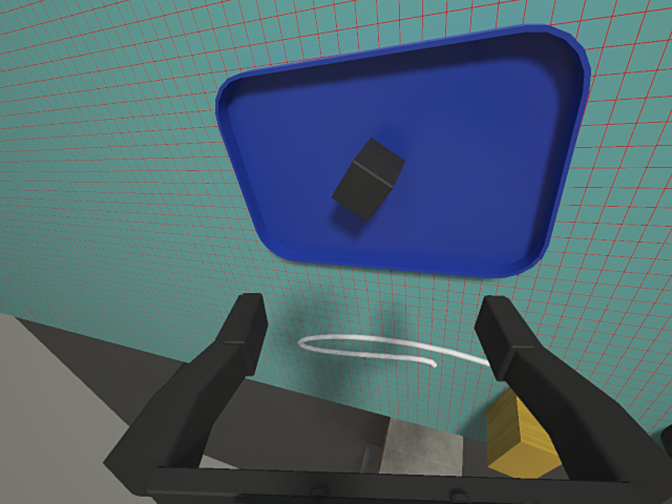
Lining my fingers up with the block seen at (518,440) takes a sideways move of 16.6 centimetres right.
For the tray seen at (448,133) versus point (572,66), the item nearer the tool tip is the tray.
In the pointing direction, the distance still to close between the jaws and the block seen at (369,180) is 10.5 centimetres.
